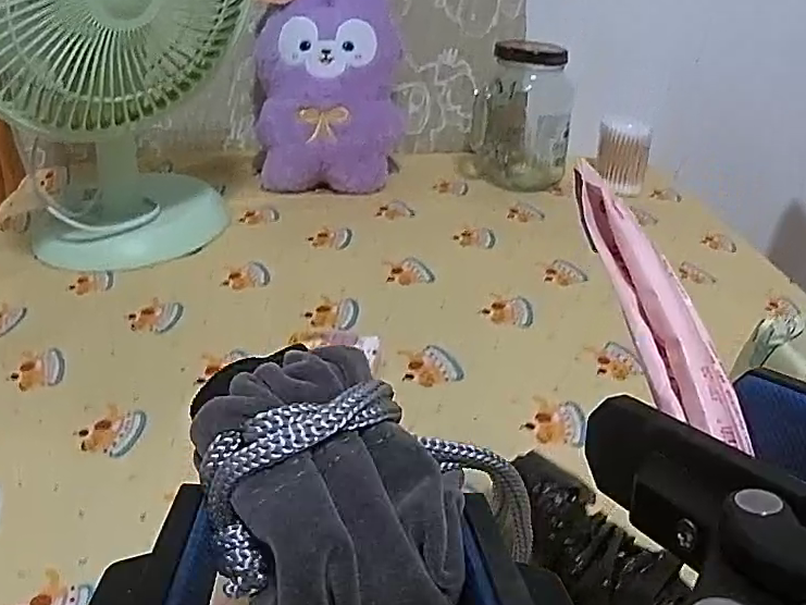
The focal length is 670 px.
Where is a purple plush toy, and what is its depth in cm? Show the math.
Position in the image: (327, 49)
Edges: (260, 80), (392, 78)
Size in the image = √((392 - 260)² + (80 - 78)²) = 132 px
Physical size ≈ 12.2 cm
Depth = focal length × physical size / size in the image = 670 × 12.2 / 132 = 61.9 cm
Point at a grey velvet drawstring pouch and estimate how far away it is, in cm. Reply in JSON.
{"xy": [358, 520], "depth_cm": 9.8}
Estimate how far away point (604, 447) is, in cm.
11.3
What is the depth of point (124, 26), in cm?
36.7
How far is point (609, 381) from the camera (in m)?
0.37
